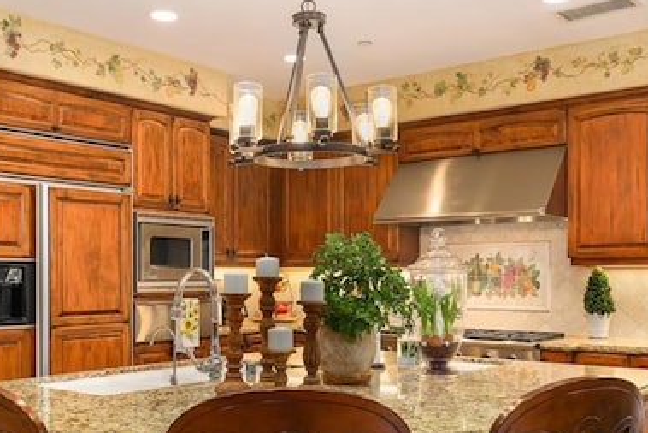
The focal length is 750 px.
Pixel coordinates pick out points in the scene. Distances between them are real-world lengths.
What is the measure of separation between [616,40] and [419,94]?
4.49 feet

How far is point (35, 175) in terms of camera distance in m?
4.19

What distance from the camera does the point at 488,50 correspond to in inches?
198

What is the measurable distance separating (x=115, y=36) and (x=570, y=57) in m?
2.86

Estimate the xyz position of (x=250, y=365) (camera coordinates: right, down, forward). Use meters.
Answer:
(-0.29, 0.58, 2.89)

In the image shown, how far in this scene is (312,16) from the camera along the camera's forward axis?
2666 millimetres

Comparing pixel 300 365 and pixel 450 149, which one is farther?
pixel 450 149

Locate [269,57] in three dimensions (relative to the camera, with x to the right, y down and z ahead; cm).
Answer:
(-37, -107, 512)

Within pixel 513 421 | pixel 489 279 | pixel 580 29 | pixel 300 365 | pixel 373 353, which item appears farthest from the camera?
pixel 489 279

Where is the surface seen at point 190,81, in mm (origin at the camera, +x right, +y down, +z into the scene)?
(-924, -928, 5199)

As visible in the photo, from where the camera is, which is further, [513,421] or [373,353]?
[373,353]

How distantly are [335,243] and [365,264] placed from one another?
0.11 m

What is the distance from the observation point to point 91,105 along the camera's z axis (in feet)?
15.0

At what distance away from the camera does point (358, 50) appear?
16.3ft

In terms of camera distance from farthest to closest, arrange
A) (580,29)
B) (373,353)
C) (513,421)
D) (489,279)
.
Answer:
(489,279), (580,29), (373,353), (513,421)

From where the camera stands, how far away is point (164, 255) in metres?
4.90

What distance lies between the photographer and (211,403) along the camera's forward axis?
1.39 metres

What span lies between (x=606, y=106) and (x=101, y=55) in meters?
3.14

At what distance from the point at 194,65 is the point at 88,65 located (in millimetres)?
876

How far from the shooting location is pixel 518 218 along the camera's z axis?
488cm

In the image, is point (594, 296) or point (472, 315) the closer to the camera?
point (594, 296)

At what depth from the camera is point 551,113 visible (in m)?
5.03

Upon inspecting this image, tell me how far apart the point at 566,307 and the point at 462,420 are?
11.5 ft
